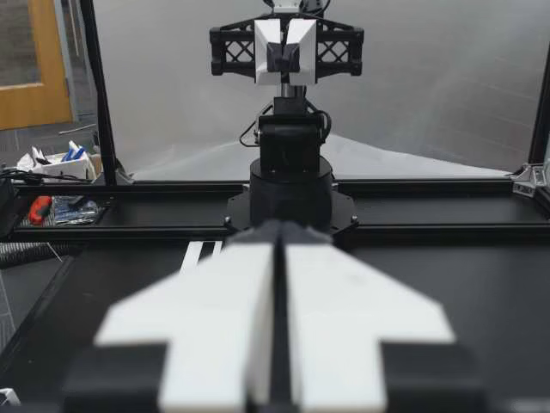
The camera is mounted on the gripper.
[request] Determine whether the spot at pixel column 410, row 71 is positioned at a distance of less than 180 cm from the camera. Return a boolean.
[reply] true
[request] need distance the spot at pixel column 410, row 71 to the spot at pixel column 518, row 21
[reply] Somewhere around 21.9 cm.
[request] Is it more than 50 cm from the camera to the spot at pixel column 200, row 33? Return a boolean.
[reply] true
[request] the depth at the spot at pixel column 487, row 77?
[reply] Maybe 109.7 cm.
[request] Give me the depth of the spot at pixel column 135, row 250.
[reply] Roughly 74.8 cm.
[request] Does the camera see the spot at pixel column 546, row 266 from a shorter distance than the spot at pixel column 393, row 134? Return a boolean.
[reply] true
[request] Measure the straight-line distance from the spot at pixel column 200, row 33 to the spot at pixel column 393, row 134.
[reply] Approximately 44.4 cm.
[request] I want to know how far the spot at pixel column 518, row 21 is from the camera.
[reply] 105.1 cm or so.
